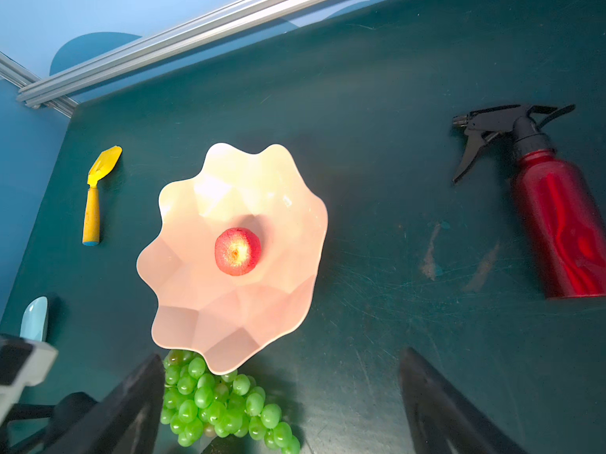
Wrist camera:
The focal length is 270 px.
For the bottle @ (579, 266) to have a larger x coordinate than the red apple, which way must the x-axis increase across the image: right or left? right
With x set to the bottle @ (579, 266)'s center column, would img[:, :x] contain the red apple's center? yes
